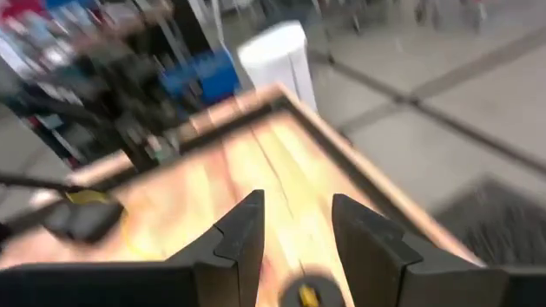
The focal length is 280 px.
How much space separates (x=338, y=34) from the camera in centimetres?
331.1

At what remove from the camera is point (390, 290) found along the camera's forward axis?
0.065 meters

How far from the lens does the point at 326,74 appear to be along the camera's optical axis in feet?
8.568

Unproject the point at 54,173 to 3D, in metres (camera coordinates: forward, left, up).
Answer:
(2.678, 2.105, -0.196)

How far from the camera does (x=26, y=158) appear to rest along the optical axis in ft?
10.265

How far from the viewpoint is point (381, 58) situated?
249.4 cm

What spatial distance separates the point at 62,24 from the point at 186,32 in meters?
1.142

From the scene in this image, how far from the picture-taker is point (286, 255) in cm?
37.7

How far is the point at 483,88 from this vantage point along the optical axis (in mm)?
1733

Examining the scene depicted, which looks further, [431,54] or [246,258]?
[431,54]

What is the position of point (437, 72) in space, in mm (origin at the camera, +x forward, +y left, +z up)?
(2037, -1198, 593)

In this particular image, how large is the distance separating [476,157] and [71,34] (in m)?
2.913

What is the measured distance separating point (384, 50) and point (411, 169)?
5.240 feet

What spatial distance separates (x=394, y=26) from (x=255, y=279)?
135.98 inches

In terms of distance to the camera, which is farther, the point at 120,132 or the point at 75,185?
the point at 75,185

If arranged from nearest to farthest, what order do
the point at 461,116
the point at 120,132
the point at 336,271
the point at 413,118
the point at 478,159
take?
the point at 336,271 → the point at 120,132 → the point at 478,159 → the point at 461,116 → the point at 413,118

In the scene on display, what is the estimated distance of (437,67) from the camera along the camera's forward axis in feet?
6.850

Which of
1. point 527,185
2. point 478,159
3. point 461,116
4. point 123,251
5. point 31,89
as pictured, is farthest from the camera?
point 461,116

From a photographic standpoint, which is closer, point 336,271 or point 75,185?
point 336,271

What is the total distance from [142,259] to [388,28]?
3.278 meters

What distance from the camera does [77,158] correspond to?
244.2cm

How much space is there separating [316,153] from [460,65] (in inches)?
80.75

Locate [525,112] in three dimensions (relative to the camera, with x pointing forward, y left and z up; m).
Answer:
(1.470, -1.337, 0.219)
